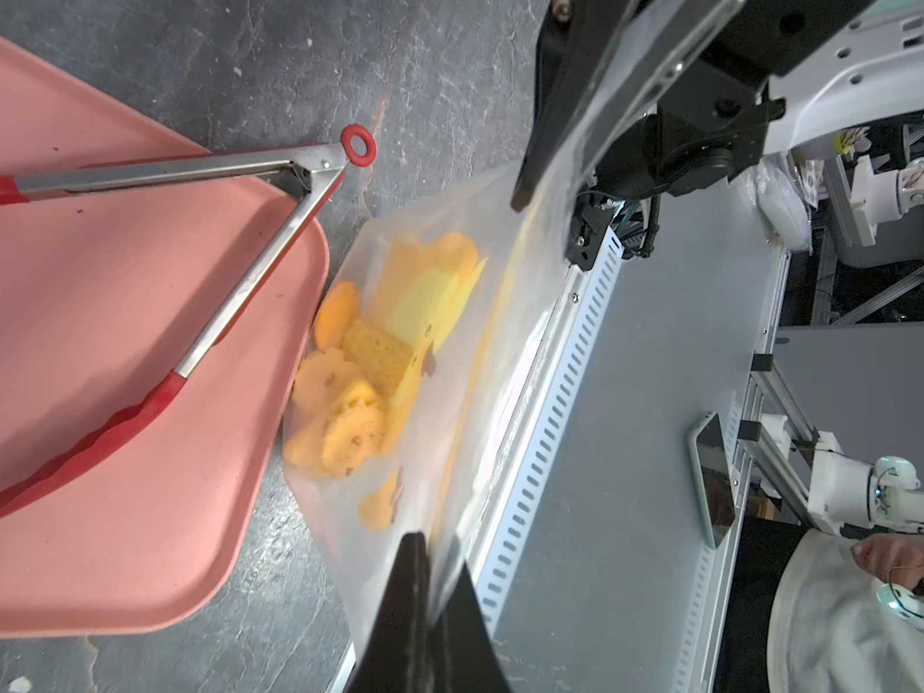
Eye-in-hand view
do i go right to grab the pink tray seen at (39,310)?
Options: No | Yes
No

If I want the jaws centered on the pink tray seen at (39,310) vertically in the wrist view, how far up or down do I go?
up 1.9 cm

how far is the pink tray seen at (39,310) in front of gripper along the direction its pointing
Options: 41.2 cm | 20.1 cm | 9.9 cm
9.9 cm

